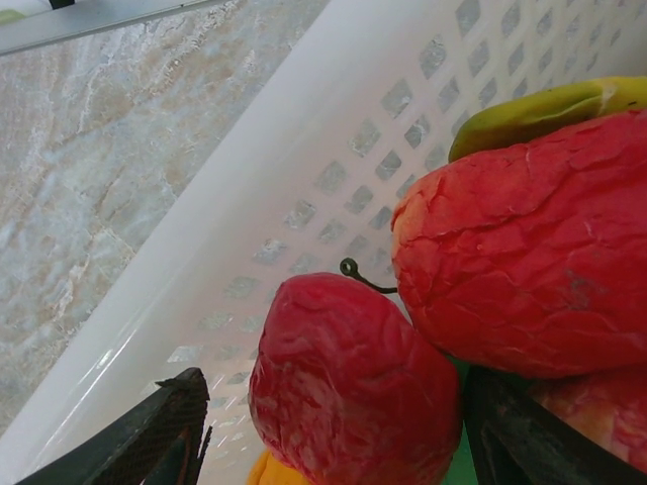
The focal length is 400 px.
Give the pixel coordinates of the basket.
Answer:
[303,192]

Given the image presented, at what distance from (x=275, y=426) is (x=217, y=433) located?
61mm

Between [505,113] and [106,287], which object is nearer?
[505,113]

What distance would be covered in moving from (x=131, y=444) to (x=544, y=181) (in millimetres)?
79

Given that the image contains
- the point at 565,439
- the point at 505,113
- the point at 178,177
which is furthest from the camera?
the point at 178,177

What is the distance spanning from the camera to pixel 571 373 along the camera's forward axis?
69 mm

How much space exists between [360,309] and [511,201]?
0.03 m

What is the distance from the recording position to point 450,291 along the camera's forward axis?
74mm

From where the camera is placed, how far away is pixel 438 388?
76 mm

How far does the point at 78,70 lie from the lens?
0.771 ft

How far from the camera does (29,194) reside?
239 mm

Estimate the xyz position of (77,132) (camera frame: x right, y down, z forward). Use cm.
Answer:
(-14.8, -6.5, 23.1)

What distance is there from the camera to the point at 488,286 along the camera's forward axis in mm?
69

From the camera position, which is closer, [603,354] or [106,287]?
[603,354]

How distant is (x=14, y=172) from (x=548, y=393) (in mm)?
302

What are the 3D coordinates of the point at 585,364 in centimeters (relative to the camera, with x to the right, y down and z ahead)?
(4.3, 2.0, 6.5)

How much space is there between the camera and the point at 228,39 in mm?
203

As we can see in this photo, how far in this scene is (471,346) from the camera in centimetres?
7.5
